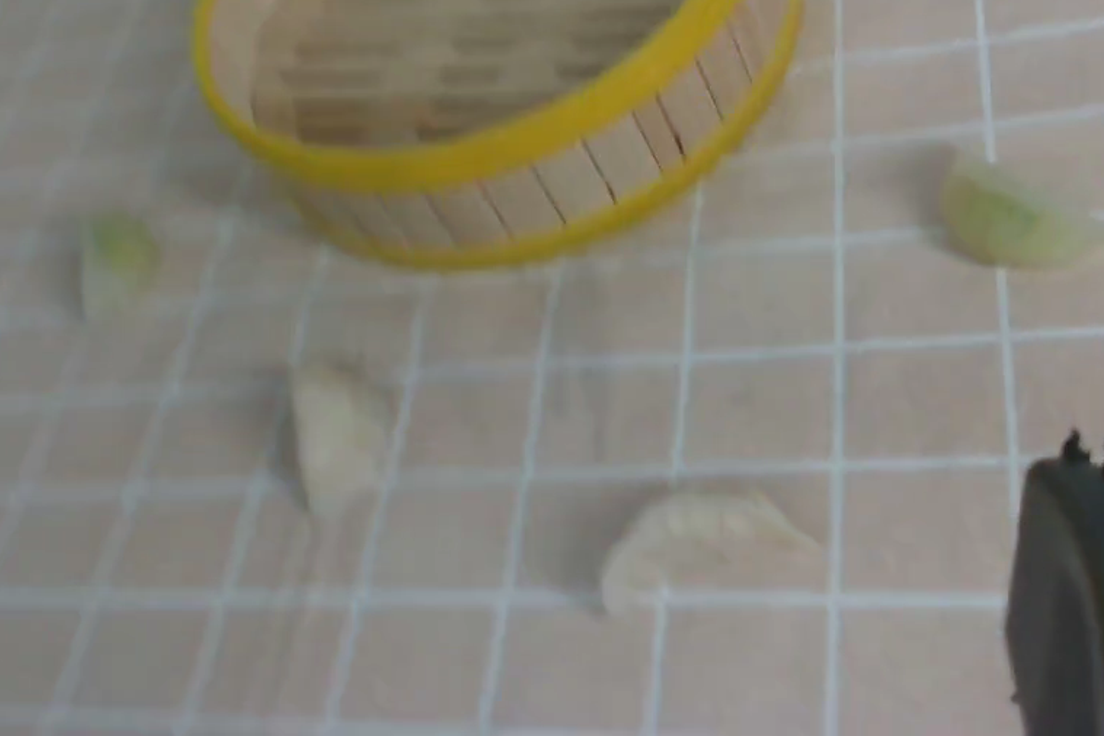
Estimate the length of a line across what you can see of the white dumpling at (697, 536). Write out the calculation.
Physical size ≈ 5.2 cm
Endpoints: (604, 566), (780, 511)
Size in the image = √((780 − 604)² + (566 − 511)²) = 184 px
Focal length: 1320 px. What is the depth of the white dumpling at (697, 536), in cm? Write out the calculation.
Depth = focal length × physical size ÷ size in the image = 1320 × 5.2 ÷ 184 = 37.3 cm
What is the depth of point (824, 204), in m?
0.445
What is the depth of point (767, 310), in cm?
42.8
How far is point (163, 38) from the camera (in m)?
0.624
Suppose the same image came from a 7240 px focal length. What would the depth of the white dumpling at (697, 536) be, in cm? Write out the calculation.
Depth = focal length × physical size ÷ size in the image = 7240 × 5.2 ÷ 184 = 204.6 cm
